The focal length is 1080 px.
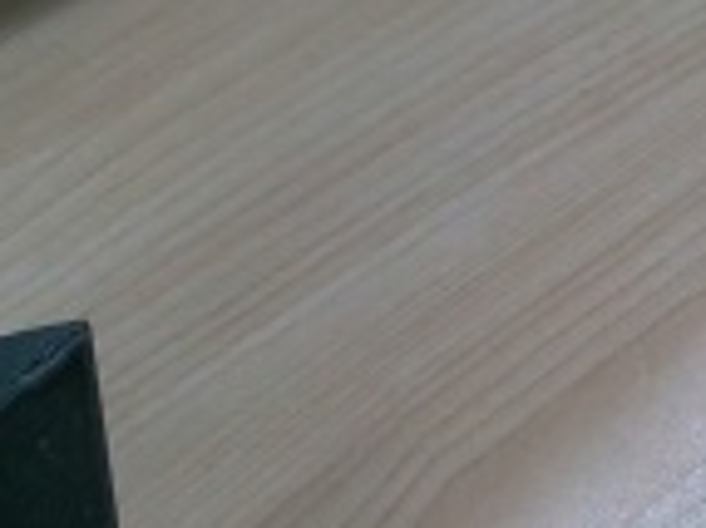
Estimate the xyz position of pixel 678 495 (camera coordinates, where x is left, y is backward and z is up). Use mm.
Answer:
(-41, -130, -29)

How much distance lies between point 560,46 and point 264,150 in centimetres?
5.9

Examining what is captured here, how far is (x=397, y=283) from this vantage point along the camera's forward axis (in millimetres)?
170

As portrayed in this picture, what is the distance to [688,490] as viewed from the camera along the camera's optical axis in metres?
0.130

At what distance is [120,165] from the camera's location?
21.2 centimetres

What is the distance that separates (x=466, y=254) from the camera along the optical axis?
17.1cm

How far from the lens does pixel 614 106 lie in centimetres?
18.7

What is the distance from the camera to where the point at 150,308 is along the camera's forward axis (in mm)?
181

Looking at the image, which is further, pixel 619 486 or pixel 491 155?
pixel 491 155

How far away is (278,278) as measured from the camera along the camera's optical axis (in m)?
0.178

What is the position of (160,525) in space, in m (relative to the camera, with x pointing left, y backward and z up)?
(0.025, -0.149, -0.036)

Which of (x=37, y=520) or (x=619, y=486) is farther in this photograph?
(x=619, y=486)

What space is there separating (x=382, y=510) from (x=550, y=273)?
46 millimetres

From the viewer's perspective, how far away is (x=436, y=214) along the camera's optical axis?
0.587 feet

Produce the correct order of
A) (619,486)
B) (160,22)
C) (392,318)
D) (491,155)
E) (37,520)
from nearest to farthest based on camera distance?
(37,520) → (619,486) → (392,318) → (491,155) → (160,22)

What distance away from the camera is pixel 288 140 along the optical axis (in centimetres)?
20.5

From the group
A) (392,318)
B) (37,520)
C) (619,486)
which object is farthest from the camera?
(392,318)

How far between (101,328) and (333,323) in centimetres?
4.0

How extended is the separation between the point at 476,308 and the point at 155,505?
0.054 m

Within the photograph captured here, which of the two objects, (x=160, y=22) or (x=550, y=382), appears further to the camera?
(x=160, y=22)

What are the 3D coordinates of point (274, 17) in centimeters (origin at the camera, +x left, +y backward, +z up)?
(1.6, -23.8, 5.3)

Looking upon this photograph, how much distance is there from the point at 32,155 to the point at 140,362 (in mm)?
68

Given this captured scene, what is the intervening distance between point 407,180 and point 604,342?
0.171ft
